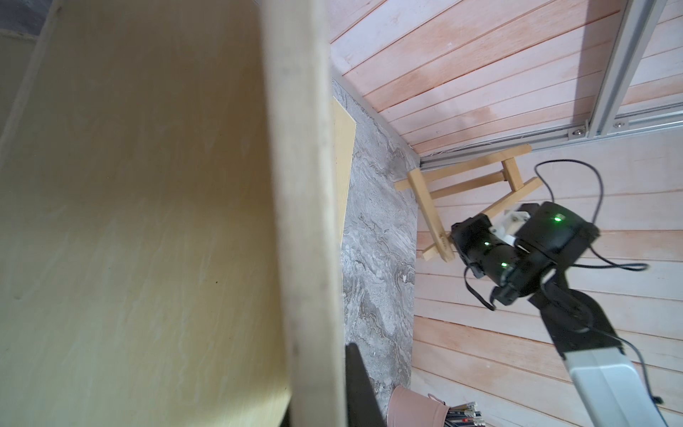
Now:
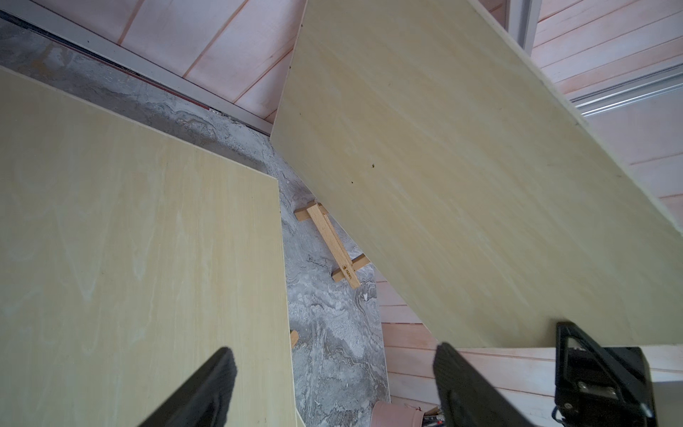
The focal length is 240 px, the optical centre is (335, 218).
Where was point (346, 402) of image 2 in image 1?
[371, 369]
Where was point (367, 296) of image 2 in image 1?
[406, 278]
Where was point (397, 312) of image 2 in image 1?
[431, 307]
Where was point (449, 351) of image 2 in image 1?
on the gripper
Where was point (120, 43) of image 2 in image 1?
out of view
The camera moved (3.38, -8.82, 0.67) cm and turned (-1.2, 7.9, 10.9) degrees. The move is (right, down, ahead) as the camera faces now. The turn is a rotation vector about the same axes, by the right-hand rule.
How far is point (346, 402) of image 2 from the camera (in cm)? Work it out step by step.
Match in image 1: (371, 369)
Lens distortion: small, but non-square pixels can throw off triangulation
Depth by eye ≈ 47.9 cm
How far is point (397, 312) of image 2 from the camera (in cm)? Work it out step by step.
Match in image 1: (431, 307)
Lens distortion: small
Without the rotation = (431, 307) rotated by (1.2, -7.9, -10.9) degrees = (408, 282)
Parallax in y = 282 − 312 = -30 px
Pixels from centre = 282 − 218 = 64 px
Depth = (focal length × move down − pixels from centre × move ahead) / parallax = (240 × (-8.82) − 64 × 0.67) / (-30) = (-2116.8 − 42.88) / (-30) = -2159.68 / (-30) = 72.0 cm
